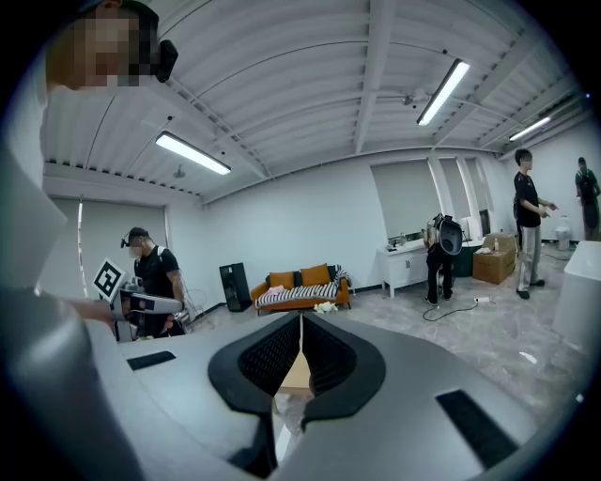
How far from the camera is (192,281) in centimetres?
261.7

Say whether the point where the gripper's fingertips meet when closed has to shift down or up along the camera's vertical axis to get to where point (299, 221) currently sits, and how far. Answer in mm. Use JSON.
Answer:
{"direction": "up", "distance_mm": 510}

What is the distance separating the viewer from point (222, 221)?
3.133m

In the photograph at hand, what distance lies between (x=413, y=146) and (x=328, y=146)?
178.2 centimetres

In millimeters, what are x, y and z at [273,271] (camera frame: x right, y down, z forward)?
(-600, 571, 2934)

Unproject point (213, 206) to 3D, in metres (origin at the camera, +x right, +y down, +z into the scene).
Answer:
(-2.235, -0.960, 3.177)

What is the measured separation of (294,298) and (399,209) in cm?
262.7

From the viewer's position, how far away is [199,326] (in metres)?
2.176

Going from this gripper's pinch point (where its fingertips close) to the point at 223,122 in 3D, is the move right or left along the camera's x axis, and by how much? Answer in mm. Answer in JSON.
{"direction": "left", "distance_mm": 967}

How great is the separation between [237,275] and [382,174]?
3.713 meters

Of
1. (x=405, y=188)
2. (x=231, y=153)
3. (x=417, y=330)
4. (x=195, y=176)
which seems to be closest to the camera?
(x=417, y=330)

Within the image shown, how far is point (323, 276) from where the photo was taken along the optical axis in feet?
8.352

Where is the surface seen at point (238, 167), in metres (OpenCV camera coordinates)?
(-1.233, -1.474, 2.397)

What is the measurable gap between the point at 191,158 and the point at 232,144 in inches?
24.43

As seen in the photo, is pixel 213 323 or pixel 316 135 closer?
pixel 316 135

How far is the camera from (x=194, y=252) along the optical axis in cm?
279.2

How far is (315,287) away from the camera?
238.7 centimetres

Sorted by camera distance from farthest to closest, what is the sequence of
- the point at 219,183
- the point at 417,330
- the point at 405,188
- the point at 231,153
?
the point at 219,183 → the point at 405,188 → the point at 231,153 → the point at 417,330

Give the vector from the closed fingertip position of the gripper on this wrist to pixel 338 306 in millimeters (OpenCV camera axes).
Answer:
(634, 1024, 2172)

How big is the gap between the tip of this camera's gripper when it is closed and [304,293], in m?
2.284

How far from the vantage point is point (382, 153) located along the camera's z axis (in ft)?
7.995

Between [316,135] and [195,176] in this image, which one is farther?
[195,176]

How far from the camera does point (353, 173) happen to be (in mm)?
2563

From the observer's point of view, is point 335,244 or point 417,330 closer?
point 417,330

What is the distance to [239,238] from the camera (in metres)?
3.053

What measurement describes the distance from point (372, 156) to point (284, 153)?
179.7cm

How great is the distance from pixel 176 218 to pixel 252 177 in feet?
6.159
